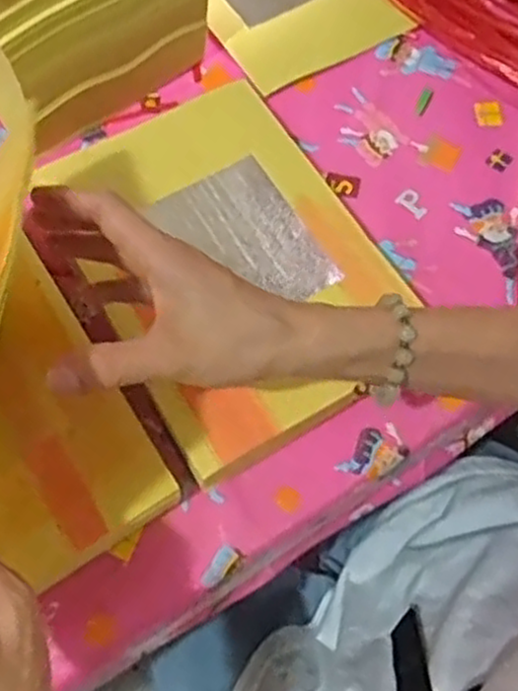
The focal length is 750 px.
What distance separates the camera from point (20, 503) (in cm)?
42.2

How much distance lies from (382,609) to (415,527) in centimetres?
7.5

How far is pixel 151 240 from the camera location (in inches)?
13.93

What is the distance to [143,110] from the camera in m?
0.55

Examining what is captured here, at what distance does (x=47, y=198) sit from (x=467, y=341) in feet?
0.72

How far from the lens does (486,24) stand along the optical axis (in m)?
0.55

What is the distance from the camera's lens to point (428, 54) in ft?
1.87

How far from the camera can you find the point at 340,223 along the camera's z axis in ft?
1.56

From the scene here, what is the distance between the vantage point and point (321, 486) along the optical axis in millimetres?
466

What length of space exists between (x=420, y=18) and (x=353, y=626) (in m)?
0.45

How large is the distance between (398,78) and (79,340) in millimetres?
317

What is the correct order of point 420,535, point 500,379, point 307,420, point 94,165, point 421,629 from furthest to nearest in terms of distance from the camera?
1. point 420,535
2. point 421,629
3. point 94,165
4. point 307,420
5. point 500,379

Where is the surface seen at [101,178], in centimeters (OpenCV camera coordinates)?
(-10.3, -11.0, 47.7)

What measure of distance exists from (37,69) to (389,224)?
25.8cm

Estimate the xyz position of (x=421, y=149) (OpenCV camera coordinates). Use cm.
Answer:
(11.7, -14.2, 54.6)

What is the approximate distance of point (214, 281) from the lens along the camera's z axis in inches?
13.73

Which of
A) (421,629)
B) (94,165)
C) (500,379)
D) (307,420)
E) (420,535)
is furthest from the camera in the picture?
(420,535)

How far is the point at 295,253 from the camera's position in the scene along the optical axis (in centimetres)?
46.6

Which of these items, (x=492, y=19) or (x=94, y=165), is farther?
(x=492, y=19)

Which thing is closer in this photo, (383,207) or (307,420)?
(307,420)

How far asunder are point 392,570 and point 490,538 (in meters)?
0.07

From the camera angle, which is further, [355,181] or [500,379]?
[355,181]

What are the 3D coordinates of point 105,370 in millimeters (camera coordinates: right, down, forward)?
(-67, 11, 327)
